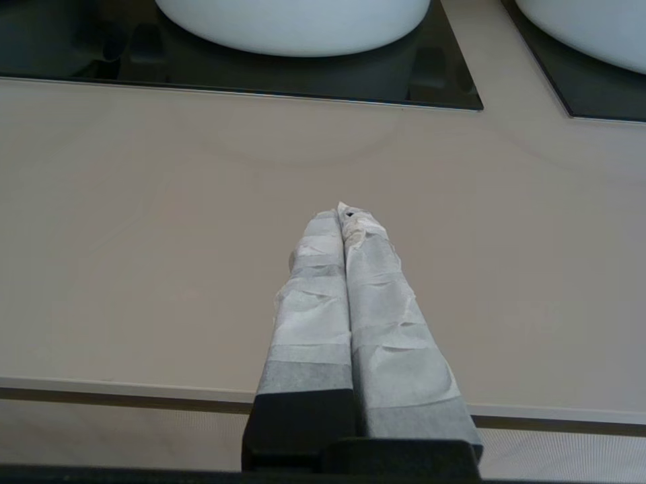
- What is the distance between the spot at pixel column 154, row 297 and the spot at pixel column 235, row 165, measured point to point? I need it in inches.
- The distance separating the spot at pixel column 154, row 297 and the spot at pixel column 235, row 165 is roughly 4.8 inches.
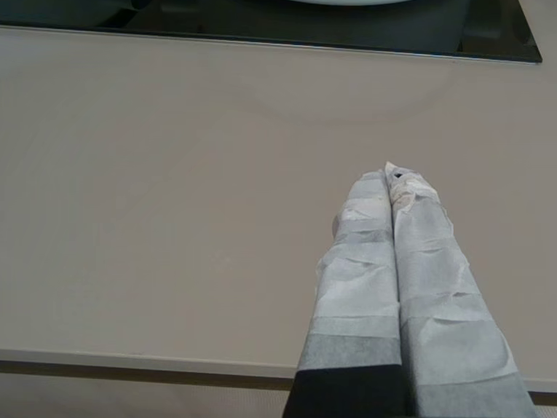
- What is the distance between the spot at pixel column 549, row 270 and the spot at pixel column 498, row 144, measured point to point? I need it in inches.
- The distance separating the spot at pixel column 549, row 270 and the spot at pixel column 498, row 144 is roughly 4.0 inches.
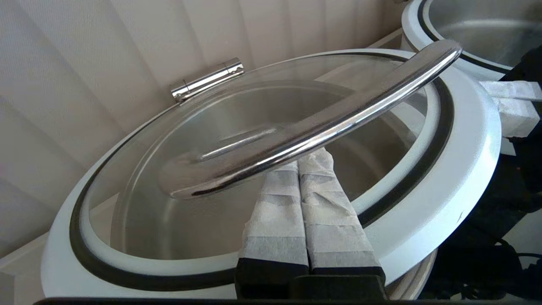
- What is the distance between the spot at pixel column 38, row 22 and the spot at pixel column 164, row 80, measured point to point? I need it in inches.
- The distance separating the spot at pixel column 38, row 22 and the spot at pixel column 164, row 80 is roughly 5.8 inches.
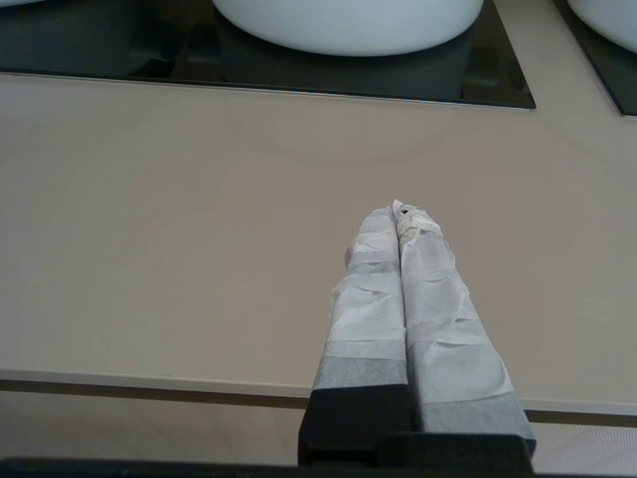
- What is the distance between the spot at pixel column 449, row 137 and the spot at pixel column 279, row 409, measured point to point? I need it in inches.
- The distance separating the spot at pixel column 449, row 137 and the spot at pixel column 279, row 409 is roughly 9.9 inches.
